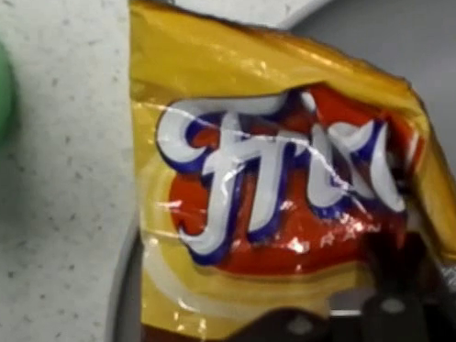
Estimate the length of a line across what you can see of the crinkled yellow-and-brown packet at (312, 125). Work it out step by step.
Actual size ≈ 6.6 cm
Edges: (138, 188), (413, 90)
Apparent size = √((413 - 138)² + (188 - 90)²) = 292 px
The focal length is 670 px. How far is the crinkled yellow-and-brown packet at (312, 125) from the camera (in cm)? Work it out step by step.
Depth = focal length · actual size / apparent size = 670 · 6.6 / 292 = 15.1 cm
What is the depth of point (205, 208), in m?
0.151
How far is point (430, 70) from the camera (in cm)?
20.1
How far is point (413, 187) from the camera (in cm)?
15.3
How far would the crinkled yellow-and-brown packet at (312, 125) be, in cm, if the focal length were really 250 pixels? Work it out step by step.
Depth = focal length · actual size / apparent size = 250 · 6.6 / 292 = 5.7 cm
